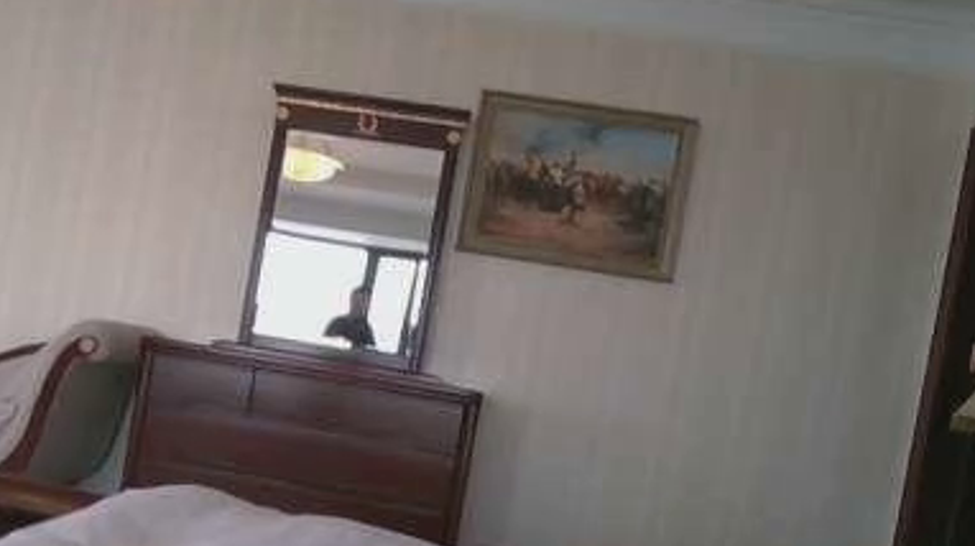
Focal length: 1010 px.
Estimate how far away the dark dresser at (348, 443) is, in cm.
334.4
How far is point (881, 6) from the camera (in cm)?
351.6
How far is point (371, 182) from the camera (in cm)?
370.9
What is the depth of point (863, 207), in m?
3.570
